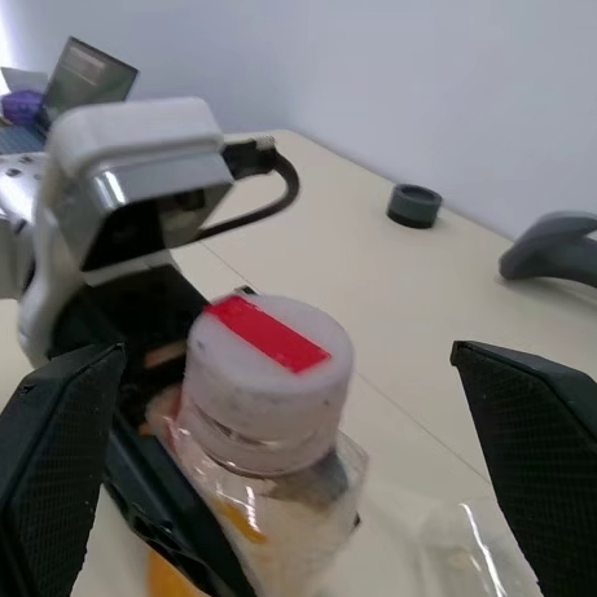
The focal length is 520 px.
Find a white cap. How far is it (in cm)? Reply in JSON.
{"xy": [263, 415], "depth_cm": 10.4}
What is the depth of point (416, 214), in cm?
58.6
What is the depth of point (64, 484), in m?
0.07
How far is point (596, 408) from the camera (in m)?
0.07
